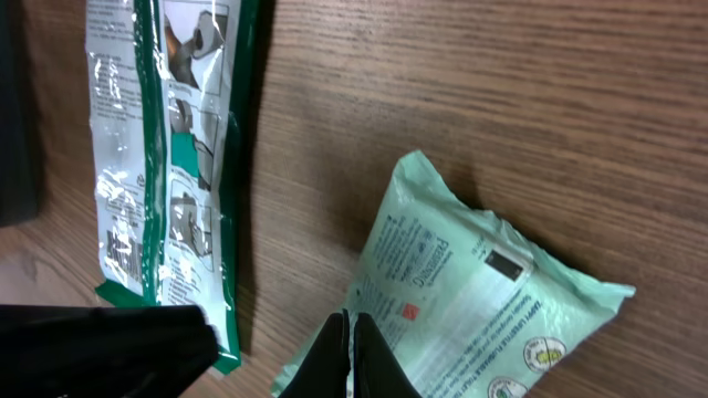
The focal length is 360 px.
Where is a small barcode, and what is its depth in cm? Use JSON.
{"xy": [124, 252], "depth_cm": 24.6}
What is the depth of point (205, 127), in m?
0.171
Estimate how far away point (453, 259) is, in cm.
11.7
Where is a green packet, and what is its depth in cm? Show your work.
Pixel: (482, 310)
Edge pixels: (368, 240), (558, 361)
Size in the image = √((558 - 368)² + (361 - 240)²) = 225 px
Actual size ≈ 7.2 cm
Distance from the camera = focal length · actual size / size in the image = 360 · 7.2 / 225 = 11.5 cm
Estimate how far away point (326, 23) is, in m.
0.148
